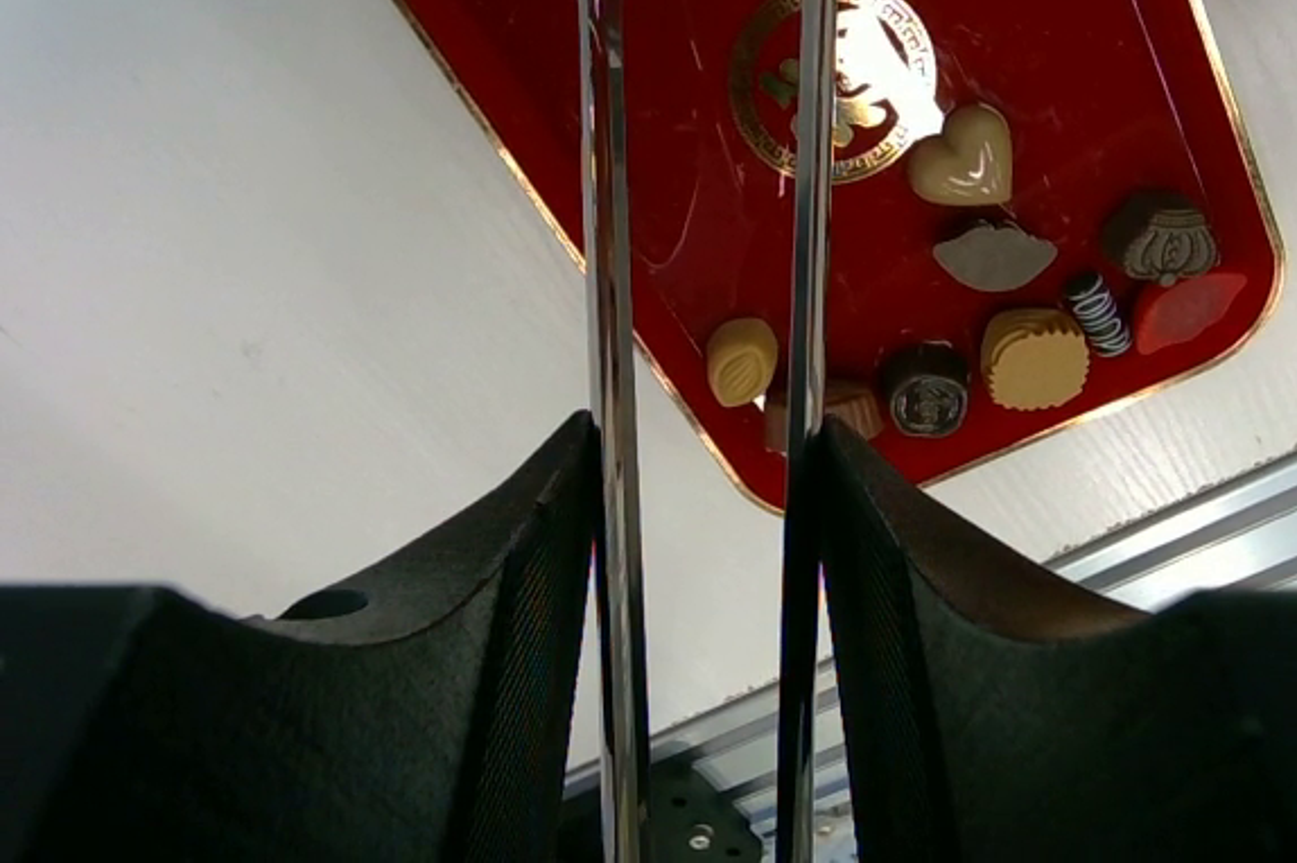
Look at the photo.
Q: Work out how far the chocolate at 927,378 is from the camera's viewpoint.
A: 0.262 m
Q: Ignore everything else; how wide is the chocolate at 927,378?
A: 0.024 m
